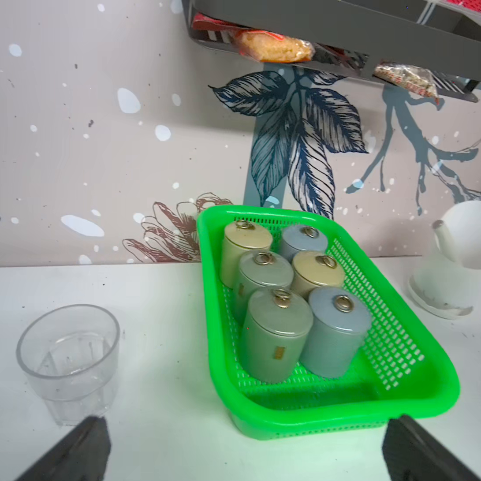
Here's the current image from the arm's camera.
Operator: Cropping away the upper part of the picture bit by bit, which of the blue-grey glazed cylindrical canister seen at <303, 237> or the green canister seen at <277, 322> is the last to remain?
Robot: The green canister.
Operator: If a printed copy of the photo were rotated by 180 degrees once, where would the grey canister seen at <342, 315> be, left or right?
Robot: Left.
